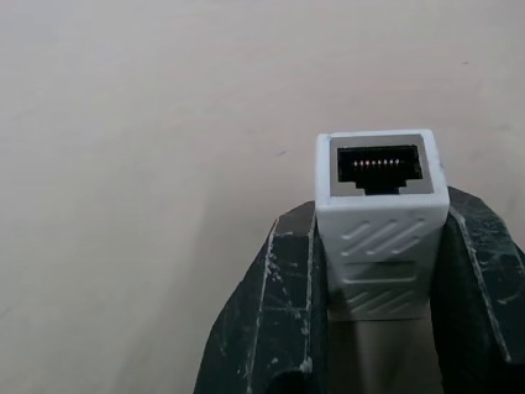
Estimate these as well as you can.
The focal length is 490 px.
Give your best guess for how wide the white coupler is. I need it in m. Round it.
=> Probably around 0.02 m.
